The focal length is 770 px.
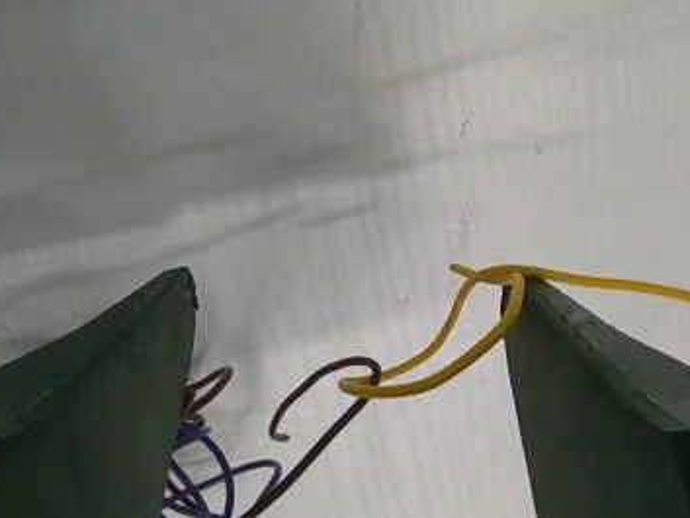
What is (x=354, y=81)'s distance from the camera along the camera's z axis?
15.8 cm

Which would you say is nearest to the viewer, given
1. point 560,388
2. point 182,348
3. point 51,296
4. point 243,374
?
point 560,388

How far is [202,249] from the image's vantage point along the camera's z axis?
0.170 meters

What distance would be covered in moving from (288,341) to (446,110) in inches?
2.65

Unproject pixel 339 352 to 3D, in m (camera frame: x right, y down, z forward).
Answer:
(-0.001, 0.023, 0.195)

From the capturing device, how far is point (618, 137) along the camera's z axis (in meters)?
0.182

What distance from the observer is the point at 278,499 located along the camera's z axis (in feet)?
0.709

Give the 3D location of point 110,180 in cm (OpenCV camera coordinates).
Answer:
(-4.8, -1.6, 15.7)

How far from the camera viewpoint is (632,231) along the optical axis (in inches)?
7.79

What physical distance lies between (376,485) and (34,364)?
14.3 cm

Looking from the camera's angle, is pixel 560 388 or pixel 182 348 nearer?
pixel 560 388

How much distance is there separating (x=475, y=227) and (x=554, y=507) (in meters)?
0.082

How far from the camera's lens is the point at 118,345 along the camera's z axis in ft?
0.346

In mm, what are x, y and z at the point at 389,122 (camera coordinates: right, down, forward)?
(10, -30, 165)

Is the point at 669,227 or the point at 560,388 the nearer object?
the point at 560,388

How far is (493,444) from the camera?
0.226 m

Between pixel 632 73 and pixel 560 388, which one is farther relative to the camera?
pixel 632 73

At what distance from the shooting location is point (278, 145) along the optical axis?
0.162m

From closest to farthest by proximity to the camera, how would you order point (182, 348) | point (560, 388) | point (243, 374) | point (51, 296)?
point (560, 388) < point (182, 348) < point (51, 296) < point (243, 374)

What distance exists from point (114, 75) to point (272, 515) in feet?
0.429

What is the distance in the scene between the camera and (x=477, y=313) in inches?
7.84
